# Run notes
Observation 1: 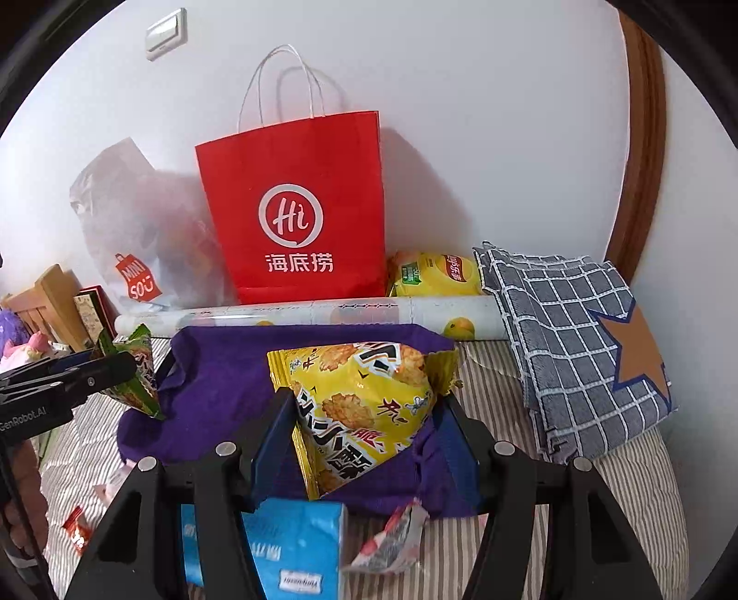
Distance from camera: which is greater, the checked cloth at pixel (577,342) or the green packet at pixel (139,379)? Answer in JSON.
{"answer": "checked cloth"}
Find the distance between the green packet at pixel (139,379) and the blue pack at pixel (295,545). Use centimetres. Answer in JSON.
{"answer_cm": 15.0}
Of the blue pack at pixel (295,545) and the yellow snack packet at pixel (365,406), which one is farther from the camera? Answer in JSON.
{"answer": "blue pack"}
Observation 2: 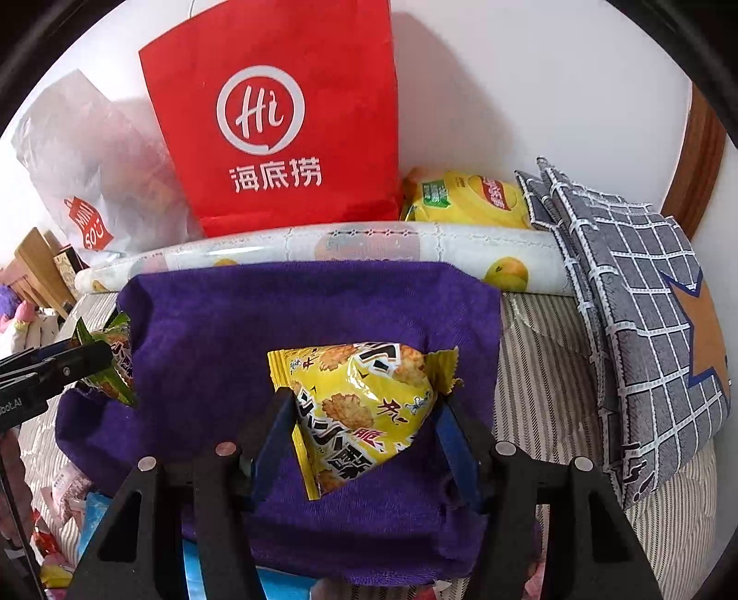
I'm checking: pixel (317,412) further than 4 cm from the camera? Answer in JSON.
{"answer": true}
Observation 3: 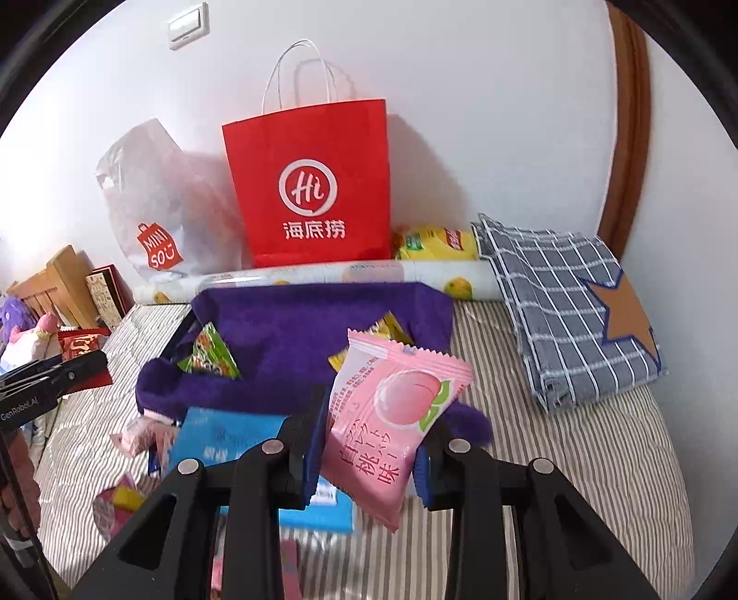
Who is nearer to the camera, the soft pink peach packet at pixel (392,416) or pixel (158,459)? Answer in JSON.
{"answer": "soft pink peach packet at pixel (392,416)"}
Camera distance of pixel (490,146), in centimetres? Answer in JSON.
{"answer_cm": 37.5}
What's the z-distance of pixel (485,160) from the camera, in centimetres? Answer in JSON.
{"answer_cm": 39.4}
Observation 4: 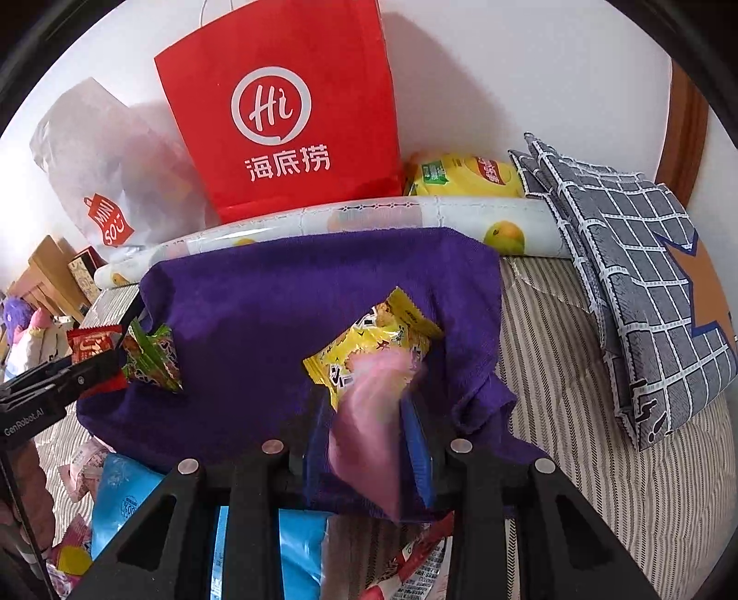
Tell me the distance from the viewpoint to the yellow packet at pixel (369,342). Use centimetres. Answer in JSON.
{"answer_cm": 14.6}
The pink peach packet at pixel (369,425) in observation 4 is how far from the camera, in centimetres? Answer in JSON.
{"answer_cm": 9.8}
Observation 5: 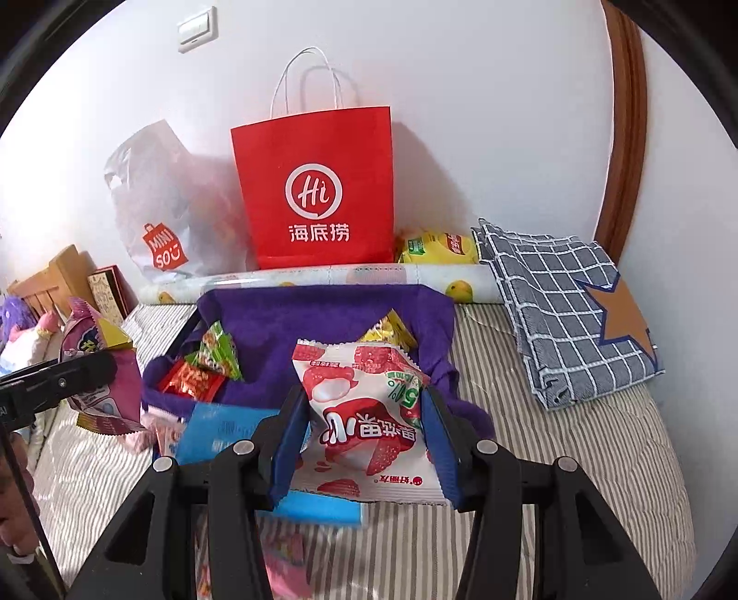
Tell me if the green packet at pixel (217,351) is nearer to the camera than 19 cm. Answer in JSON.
{"answer": false}
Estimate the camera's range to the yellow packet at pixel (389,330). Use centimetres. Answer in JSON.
{"answer_cm": 28.2}
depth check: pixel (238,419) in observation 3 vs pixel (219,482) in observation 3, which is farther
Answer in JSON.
{"answer": "pixel (238,419) in observation 3"}
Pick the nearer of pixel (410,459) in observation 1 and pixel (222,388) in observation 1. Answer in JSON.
{"answer": "pixel (410,459) in observation 1"}
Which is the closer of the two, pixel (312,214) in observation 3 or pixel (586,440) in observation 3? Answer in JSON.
{"answer": "pixel (586,440) in observation 3"}
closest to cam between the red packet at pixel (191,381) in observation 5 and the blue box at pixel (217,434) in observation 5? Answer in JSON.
{"answer": "blue box"}
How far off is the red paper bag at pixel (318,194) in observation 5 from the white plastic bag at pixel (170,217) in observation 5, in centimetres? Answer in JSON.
{"answer_cm": 24.2}
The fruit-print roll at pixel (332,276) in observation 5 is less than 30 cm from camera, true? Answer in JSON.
{"answer": false}
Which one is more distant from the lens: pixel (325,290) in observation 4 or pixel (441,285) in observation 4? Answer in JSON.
{"answer": "pixel (325,290) in observation 4"}
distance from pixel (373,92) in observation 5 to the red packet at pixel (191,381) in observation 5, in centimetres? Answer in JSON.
{"answer_cm": 48.5}
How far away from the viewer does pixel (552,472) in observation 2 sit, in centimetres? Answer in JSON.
{"answer_cm": 6.1}
